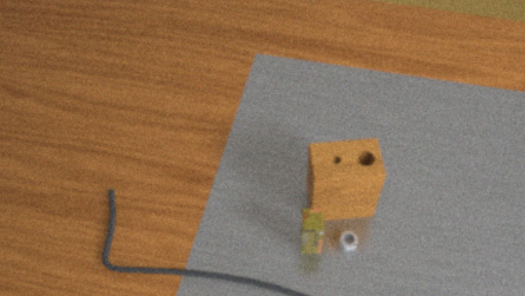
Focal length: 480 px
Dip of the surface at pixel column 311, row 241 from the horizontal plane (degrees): 90°
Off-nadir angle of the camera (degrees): 36°
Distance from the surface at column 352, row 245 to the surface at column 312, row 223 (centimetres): 6.0 centimetres
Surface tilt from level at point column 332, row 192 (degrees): 90°
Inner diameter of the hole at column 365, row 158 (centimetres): 1.6 centimetres
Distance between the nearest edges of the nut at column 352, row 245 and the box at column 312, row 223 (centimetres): 1.8 centimetres
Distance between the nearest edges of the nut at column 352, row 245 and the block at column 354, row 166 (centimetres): 1.8 centimetres
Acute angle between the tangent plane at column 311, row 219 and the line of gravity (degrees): 90°
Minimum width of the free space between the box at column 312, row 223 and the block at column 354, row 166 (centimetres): 1.3 centimetres
